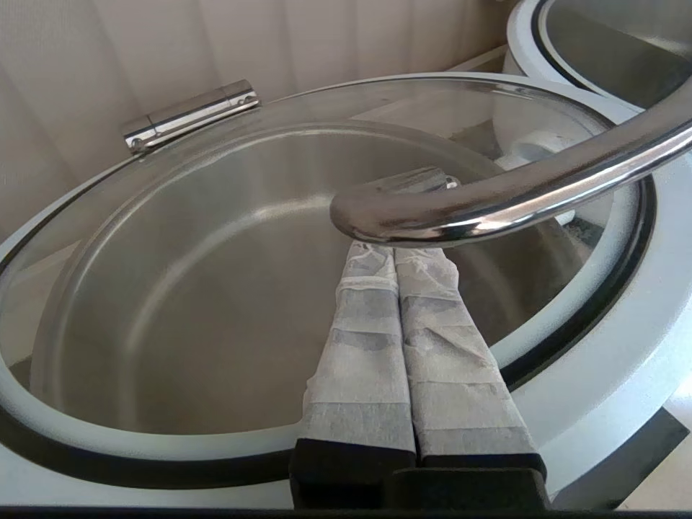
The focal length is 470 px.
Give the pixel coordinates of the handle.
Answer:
[539,181]

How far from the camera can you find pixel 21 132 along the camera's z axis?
1.240 feet

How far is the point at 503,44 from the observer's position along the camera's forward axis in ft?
2.056

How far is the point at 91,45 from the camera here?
368mm

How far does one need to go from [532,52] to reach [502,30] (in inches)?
8.91

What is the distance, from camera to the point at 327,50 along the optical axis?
484 mm

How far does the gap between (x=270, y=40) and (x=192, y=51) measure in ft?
0.246

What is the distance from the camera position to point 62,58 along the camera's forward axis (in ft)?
1.191

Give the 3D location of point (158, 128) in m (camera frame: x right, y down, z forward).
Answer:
(-0.144, -0.100, 0.360)

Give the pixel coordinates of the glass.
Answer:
[179,274]

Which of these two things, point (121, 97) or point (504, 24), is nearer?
point (121, 97)

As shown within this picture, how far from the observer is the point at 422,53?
0.559 m

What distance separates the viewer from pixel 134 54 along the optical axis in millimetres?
389

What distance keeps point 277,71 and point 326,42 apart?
60 millimetres

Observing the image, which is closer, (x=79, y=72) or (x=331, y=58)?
(x=79, y=72)

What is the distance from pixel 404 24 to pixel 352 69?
78 millimetres

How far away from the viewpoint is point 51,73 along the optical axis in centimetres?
36.6

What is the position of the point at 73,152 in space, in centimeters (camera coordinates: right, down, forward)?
(-23.9, -9.4, 40.9)
